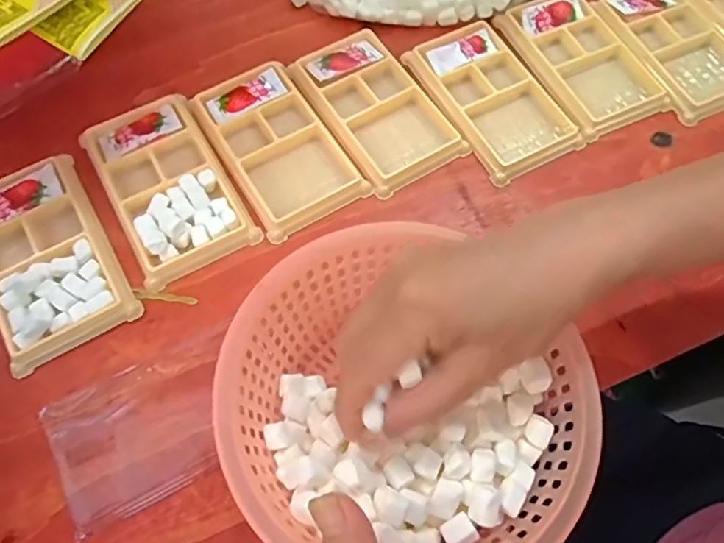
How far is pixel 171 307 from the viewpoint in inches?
13.40

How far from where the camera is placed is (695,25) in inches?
17.55

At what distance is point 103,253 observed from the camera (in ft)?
1.127

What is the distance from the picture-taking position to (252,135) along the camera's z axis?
39.1 centimetres

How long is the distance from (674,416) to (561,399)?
2.372ft

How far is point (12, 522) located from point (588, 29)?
20.64 inches

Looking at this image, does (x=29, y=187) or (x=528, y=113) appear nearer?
(x=29, y=187)

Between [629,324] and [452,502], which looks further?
[629,324]

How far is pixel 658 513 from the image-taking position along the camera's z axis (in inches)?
15.87

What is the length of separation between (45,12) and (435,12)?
282mm

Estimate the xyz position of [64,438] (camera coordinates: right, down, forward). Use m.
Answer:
(-0.169, 0.095, 0.302)

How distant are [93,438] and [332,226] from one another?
0.632 feet

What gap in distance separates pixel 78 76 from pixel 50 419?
268 millimetres

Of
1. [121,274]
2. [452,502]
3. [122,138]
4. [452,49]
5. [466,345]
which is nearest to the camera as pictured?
[466,345]

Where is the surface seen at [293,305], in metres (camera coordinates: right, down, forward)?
(-0.036, 0.018, 0.284)

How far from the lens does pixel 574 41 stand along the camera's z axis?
1.405ft

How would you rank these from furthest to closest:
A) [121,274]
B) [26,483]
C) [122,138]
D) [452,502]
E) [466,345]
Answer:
[122,138]
[121,274]
[26,483]
[452,502]
[466,345]

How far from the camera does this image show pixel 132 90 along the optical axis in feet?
1.363

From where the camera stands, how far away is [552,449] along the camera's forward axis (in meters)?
0.257

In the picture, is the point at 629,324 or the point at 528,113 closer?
the point at 629,324

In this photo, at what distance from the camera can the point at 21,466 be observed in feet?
0.980

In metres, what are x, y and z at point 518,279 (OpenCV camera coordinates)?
(0.062, 0.003, 0.210)

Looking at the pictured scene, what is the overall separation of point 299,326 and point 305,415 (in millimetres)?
49
